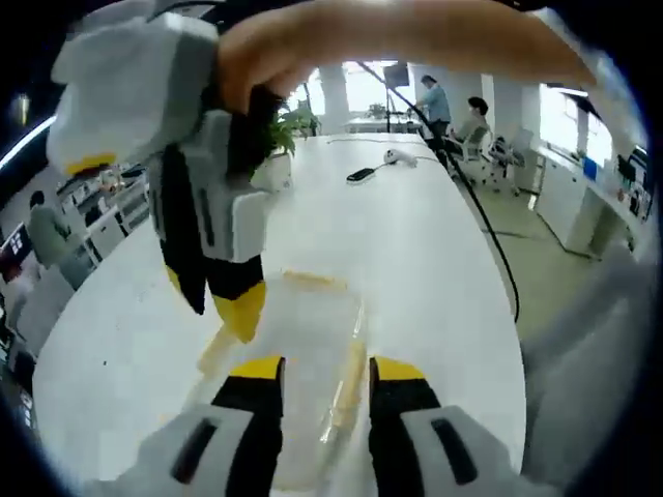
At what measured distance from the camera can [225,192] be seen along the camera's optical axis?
79mm

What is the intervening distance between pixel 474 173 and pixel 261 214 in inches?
145.04

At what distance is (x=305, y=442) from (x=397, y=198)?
0.49 m

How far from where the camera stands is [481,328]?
19.7cm

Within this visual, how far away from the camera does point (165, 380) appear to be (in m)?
0.19

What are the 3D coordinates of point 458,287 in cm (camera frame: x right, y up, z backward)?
(17.5, -4.0, -25.2)

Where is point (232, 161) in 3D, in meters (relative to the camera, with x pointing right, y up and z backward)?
(-0.039, 0.040, -0.079)

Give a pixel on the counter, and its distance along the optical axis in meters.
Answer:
(414,238), 0.348 meters

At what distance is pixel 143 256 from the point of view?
1.505 feet

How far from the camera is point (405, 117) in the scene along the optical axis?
2651mm

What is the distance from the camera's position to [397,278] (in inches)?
11.17

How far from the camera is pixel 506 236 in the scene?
5.113 feet

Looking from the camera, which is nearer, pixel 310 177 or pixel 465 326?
pixel 465 326

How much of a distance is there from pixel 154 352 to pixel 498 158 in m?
3.77

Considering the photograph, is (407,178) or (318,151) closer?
(407,178)

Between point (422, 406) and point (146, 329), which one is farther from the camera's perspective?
point (146, 329)

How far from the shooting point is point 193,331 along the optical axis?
25.1 centimetres

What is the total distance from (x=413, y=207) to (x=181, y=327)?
1.592ft
